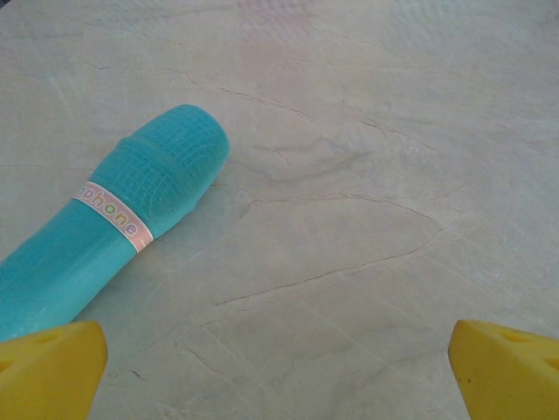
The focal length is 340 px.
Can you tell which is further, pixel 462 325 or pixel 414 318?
pixel 414 318

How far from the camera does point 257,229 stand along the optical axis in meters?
0.175

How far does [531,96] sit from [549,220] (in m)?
0.116

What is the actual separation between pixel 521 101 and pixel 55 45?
367mm

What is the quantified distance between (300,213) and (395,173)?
0.063 meters

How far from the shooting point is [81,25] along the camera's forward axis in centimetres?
30.6

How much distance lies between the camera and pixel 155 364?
0.445 ft

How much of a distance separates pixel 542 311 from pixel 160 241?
0.584 feet

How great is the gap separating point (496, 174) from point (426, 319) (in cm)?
10.6

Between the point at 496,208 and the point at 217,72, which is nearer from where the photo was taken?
the point at 496,208

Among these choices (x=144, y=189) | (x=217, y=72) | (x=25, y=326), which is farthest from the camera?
(x=217, y=72)

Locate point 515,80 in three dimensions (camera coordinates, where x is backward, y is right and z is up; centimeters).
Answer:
(-25.6, 18.2, 9.8)

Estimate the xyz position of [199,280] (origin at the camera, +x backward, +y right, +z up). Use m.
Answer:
(-0.157, -0.034, -0.032)

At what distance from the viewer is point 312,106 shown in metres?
0.236

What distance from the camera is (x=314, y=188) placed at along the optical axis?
19.1 cm

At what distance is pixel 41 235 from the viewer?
0.129 m

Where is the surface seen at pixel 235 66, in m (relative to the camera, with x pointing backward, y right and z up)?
(-0.265, -0.030, 0.111)

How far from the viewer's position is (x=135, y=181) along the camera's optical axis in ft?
0.460

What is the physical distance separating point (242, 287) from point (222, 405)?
48 mm

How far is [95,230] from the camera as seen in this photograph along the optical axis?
13.1cm

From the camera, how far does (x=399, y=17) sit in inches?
12.53

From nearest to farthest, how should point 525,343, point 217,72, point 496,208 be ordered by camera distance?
point 525,343
point 496,208
point 217,72

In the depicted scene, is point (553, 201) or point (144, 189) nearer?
point (144, 189)
